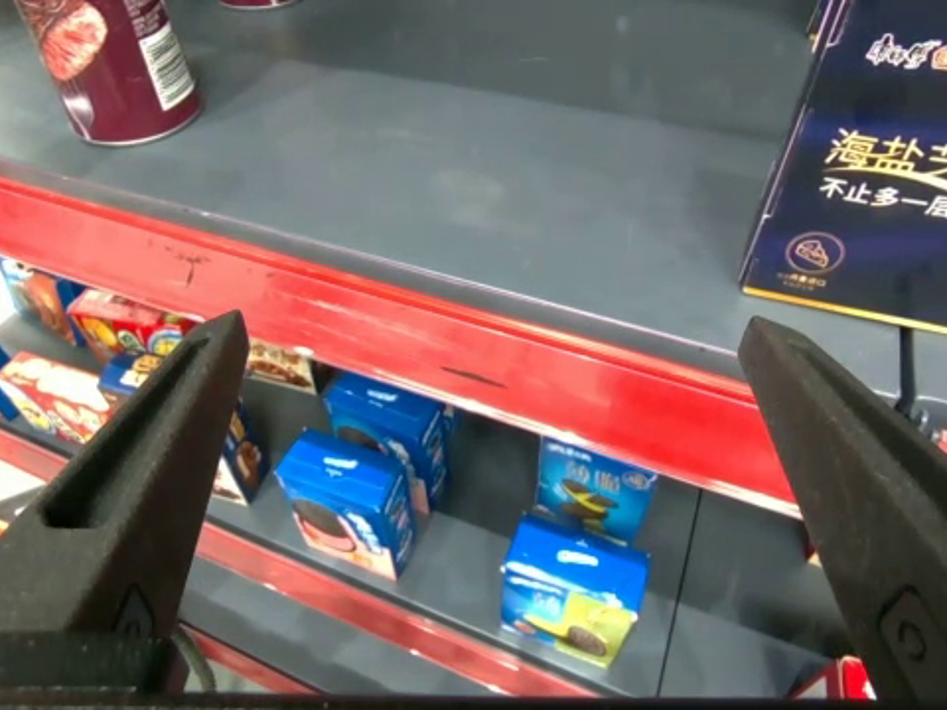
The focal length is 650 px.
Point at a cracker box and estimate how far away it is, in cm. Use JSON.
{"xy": [577, 578], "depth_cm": 45.9}
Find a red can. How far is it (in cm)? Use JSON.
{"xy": [111, 52], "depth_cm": 29.1}
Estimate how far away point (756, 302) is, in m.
0.23
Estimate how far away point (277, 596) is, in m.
0.65
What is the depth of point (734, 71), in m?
0.35
